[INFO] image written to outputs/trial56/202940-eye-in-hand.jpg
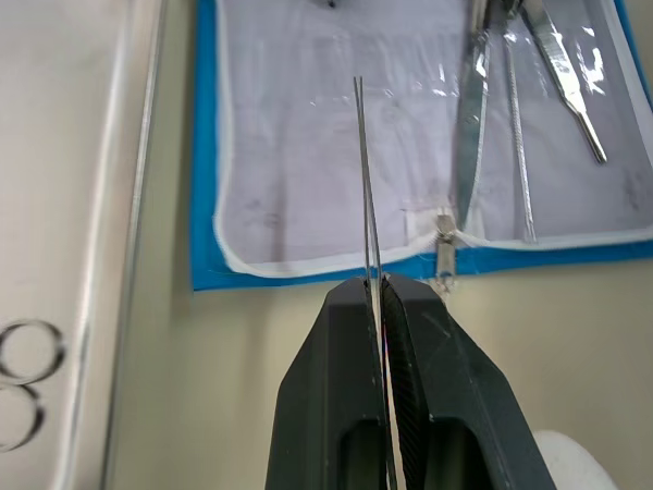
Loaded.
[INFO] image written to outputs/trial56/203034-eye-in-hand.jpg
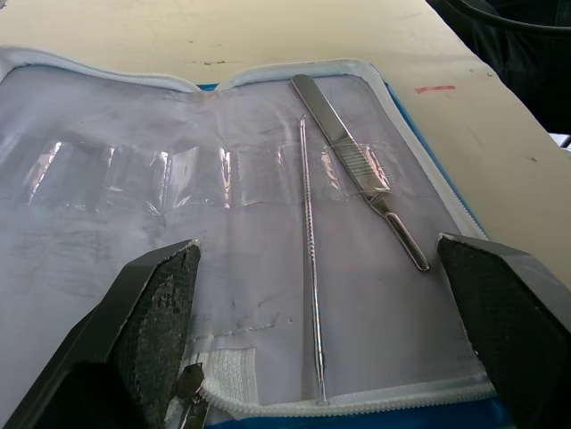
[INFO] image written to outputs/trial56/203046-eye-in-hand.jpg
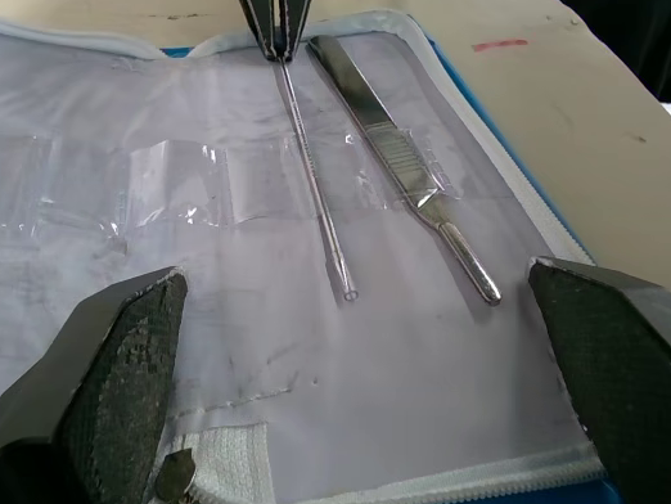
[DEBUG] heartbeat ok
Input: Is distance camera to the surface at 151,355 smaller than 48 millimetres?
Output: no
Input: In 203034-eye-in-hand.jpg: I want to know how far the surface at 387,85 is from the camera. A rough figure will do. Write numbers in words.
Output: one hundred seventy-one millimetres
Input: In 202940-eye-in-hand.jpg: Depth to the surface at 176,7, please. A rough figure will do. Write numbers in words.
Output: one hundred ninety millimetres
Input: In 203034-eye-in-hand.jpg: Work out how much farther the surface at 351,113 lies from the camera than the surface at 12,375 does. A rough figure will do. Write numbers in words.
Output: seventy-four millimetres
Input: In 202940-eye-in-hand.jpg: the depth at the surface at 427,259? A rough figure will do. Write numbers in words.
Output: one hundred fifty-two millimetres
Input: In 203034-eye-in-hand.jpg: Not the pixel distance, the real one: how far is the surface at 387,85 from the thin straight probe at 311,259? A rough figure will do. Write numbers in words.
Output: one hundred eleven millimetres
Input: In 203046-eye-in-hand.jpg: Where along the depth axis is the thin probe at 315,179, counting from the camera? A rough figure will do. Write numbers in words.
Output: one hundred twenty-three millimetres
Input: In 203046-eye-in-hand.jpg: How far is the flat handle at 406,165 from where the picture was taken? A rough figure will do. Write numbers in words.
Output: one hundred twenty-six millimetres
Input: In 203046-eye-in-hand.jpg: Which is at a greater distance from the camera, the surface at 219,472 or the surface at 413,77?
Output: the surface at 413,77
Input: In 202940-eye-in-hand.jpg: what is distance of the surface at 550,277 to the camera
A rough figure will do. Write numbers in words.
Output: one hundred fifty-one millimetres
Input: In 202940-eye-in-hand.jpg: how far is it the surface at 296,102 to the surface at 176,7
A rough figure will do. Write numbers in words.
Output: seventy-six millimetres
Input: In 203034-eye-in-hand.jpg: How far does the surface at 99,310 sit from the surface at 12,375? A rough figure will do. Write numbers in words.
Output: thirty-nine millimetres
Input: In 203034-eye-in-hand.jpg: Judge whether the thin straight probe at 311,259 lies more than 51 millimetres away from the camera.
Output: yes
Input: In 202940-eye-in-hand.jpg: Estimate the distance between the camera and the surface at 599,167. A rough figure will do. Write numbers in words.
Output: one hundred fifty-six millimetres
